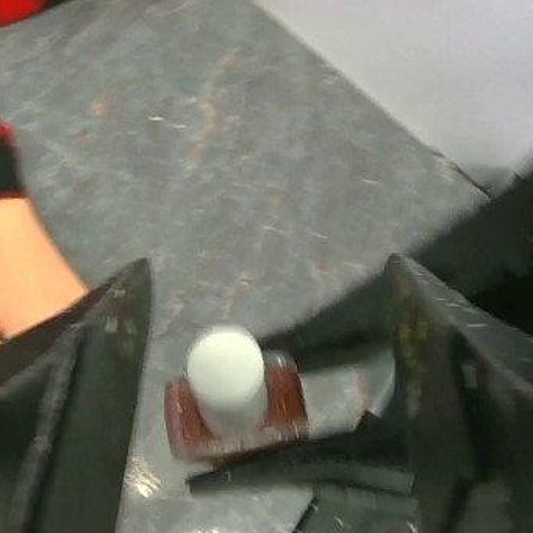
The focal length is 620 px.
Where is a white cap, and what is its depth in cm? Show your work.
Pixel: (225, 371)
Endpoints: (191, 388), (264, 369)
Span in the image = √((264 - 191)² + (388 - 369)²) = 75 px
Physical span ≈ 1.5 cm
Depth = focal length · physical span / span in the image = 620 · 1.5 / 75 = 12.4 cm
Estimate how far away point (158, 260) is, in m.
0.528
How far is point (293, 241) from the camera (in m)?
0.590
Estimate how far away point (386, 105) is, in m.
0.799
